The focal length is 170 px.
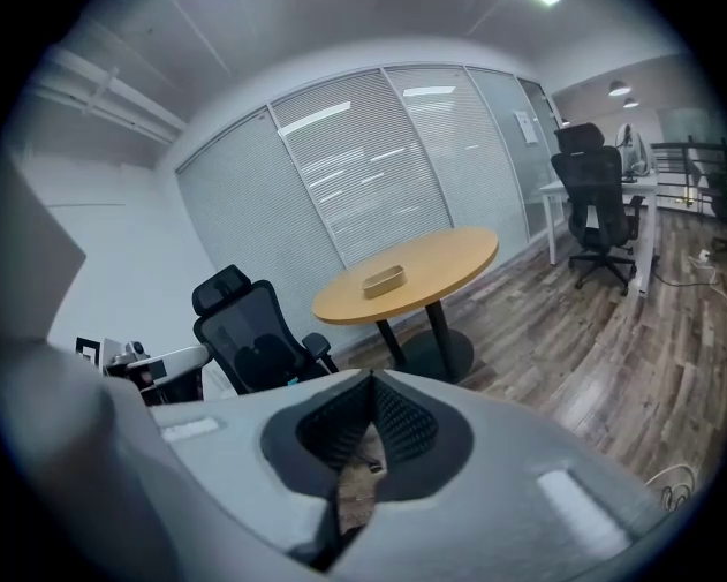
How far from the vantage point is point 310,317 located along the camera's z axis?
163.2 cm

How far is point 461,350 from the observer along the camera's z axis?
1097mm

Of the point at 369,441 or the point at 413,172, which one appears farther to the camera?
the point at 413,172

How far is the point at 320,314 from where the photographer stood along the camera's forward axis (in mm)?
731

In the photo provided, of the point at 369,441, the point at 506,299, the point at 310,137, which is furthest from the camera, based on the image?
the point at 506,299

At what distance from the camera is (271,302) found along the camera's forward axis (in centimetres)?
96.0

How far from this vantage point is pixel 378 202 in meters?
1.426

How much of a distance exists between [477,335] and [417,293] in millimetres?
1012

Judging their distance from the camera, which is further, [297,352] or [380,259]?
[380,259]

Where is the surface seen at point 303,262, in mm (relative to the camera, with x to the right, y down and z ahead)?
(-528, -253, 1482)

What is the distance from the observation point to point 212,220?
48.94 inches

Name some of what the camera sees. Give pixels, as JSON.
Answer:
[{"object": "container", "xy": [385, 279]}]

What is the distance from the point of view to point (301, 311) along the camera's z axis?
1.602 meters

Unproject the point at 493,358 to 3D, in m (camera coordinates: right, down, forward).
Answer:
(0.834, 0.444, 0.925)

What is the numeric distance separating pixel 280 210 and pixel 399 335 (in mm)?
1565

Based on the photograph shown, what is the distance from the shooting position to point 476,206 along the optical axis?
1.547 metres

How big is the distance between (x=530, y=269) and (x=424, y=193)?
141.5 cm

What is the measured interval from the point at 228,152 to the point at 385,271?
70.71 inches
